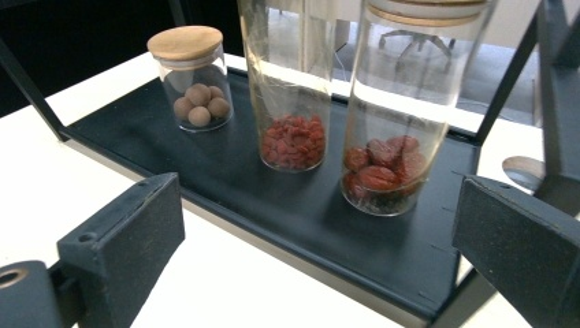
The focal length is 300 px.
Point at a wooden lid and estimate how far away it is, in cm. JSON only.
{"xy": [182, 44], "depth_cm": 26.5}
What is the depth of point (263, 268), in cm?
21.0
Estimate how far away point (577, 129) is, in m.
0.10
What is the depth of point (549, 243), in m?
0.06
